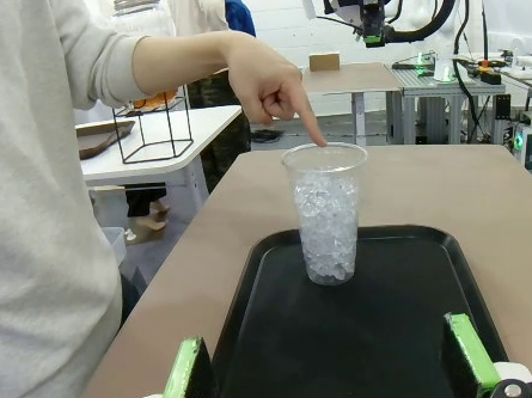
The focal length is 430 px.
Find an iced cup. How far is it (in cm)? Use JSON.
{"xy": [329, 213], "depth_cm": 44.5}
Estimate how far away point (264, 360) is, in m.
0.390
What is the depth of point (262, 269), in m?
0.530
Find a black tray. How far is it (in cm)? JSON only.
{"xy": [295, 381], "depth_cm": 36.5}
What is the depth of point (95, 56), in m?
0.449
